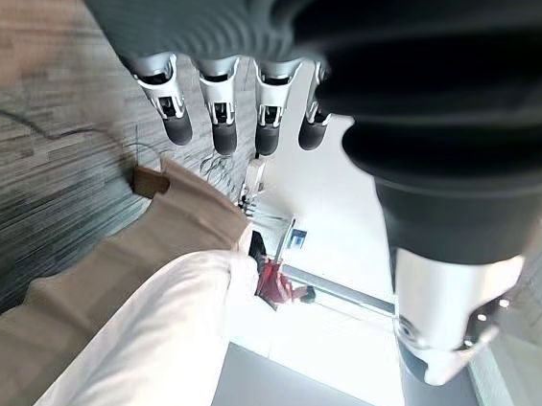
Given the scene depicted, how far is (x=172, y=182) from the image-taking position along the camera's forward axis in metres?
1.09

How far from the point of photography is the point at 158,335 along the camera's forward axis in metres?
0.55

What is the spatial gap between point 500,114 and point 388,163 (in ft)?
0.08

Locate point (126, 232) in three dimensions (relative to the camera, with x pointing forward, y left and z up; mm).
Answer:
(781, 378, -77)

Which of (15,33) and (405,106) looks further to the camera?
(15,33)

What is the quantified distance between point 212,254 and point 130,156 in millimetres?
618

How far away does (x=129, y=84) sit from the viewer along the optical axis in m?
1.03

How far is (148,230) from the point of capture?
0.82 m

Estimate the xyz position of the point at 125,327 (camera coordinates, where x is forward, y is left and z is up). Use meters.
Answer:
(0.547, 0.269, -0.230)

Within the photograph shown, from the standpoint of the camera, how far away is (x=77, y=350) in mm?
501

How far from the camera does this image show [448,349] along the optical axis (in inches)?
5.60

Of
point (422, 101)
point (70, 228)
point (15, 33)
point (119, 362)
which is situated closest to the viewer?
point (422, 101)

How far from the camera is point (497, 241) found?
8.6 centimetres

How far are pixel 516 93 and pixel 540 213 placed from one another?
4.3cm

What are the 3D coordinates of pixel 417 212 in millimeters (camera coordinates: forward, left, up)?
(87, -42, -3)

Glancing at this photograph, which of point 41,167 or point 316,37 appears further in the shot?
point 41,167

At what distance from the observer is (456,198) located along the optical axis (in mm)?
78

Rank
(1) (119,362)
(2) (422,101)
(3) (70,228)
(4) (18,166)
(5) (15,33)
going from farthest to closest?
1. (3) (70,228)
2. (4) (18,166)
3. (5) (15,33)
4. (1) (119,362)
5. (2) (422,101)

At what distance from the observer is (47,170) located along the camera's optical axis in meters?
0.82

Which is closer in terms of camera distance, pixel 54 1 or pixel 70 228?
pixel 54 1

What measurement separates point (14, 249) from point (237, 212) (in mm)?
626

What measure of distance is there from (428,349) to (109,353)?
0.53m

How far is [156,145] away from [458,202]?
4.345 ft
